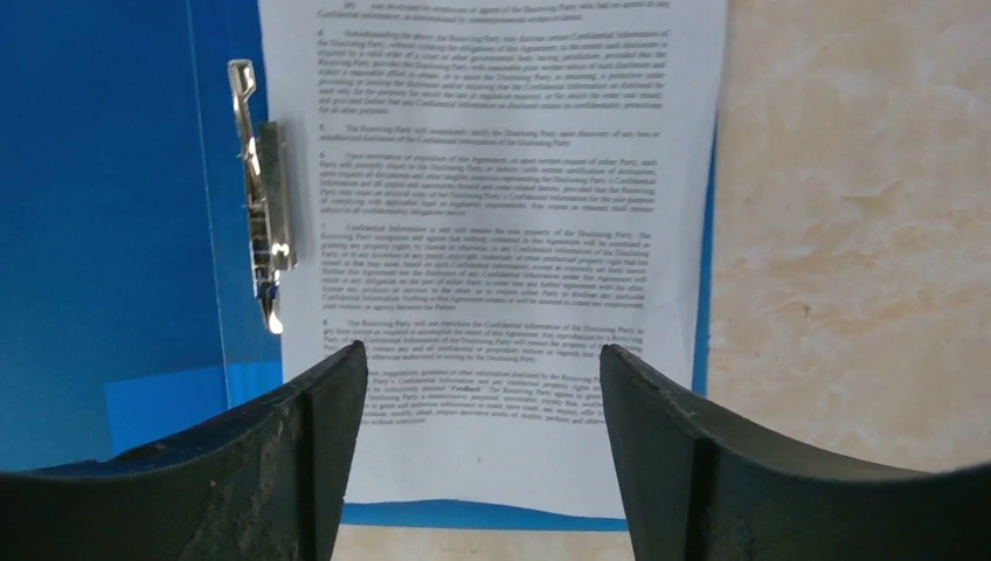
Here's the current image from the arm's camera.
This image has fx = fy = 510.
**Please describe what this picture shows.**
The picture shows a printed document lying in an open blue folder with a metal clip, on a beige marbled surface, with two black gripper fingers in the foreground.

**From the tips of the fingers, how far forward along the approach axis is the metal spine clip at column 267, row 210? Use inches. Reply in plain English.**
That'd be 4.4 inches.

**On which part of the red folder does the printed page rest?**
The folder is blue, not red.

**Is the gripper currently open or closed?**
The gripper is open.

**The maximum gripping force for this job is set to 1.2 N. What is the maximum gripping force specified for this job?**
The maximum gripping force is 1.2 N.

**Does the metal spine clip at column 267, row 210 lie on the left-hand or right-hand side of the gripper? Reply in plain English.**
Left.

